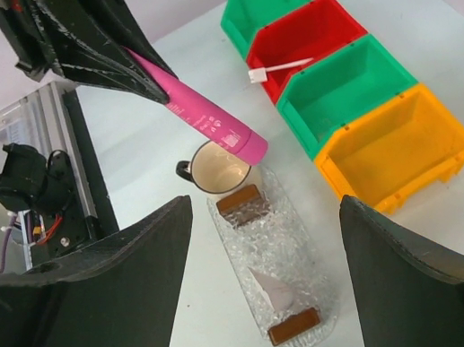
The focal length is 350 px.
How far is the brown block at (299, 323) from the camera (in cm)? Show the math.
Physical size ≈ 5.9 cm
Edges: (270, 338), (318, 314)
Size in pixels = √((318 − 270)² + (338 − 314)²) = 54 px
Distance from the camera = focal length × physical size / size in pixels = 350 × 5.9 / 54 = 38.2 cm
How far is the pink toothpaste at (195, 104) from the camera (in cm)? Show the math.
Physical size ≈ 2.5 cm
Edges: (185, 120), (202, 96)
Size in pixels = √((202 − 185)² + (120 − 96)²) = 29 px
Distance from the camera = focal length × physical size / size in pixels = 350 × 2.5 / 29 = 30.2 cm
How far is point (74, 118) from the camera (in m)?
0.723
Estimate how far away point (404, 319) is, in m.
0.082
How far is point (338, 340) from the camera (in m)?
0.440
